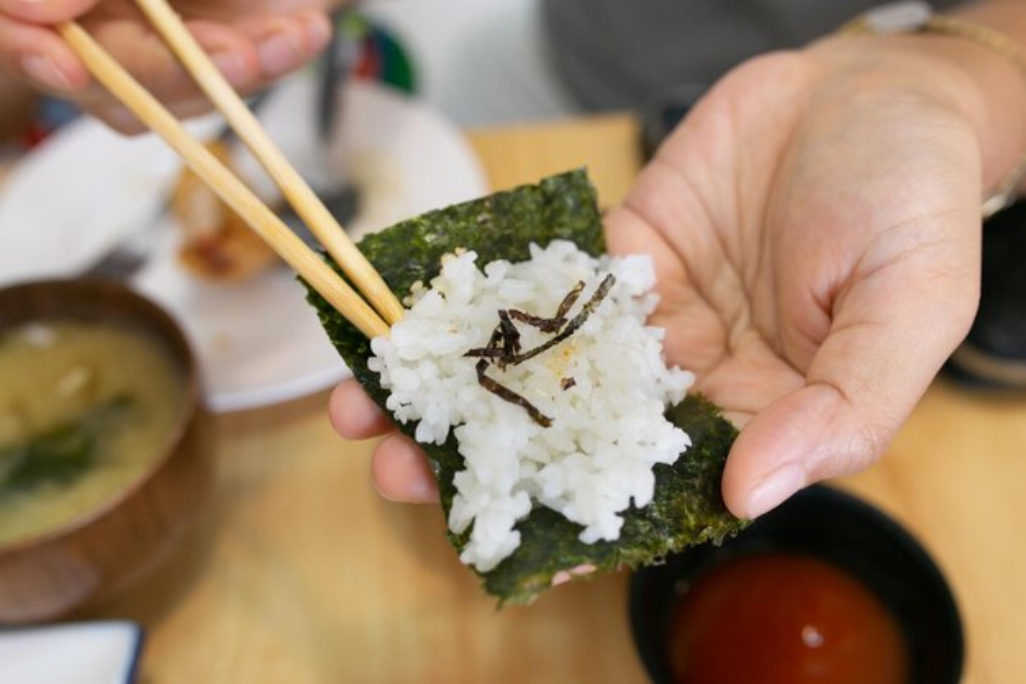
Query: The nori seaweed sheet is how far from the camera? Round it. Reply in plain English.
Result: The camera depth at the nori seaweed sheet is 12 inches.
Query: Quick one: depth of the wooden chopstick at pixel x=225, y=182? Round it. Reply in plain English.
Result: The wooden chopstick at pixel x=225, y=182 has a depth from the camera of 14 inches.
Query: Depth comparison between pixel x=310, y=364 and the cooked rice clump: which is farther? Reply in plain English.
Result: As for pixel x=310, y=364 and the cooked rice clump, the farther away is pixel x=310, y=364.
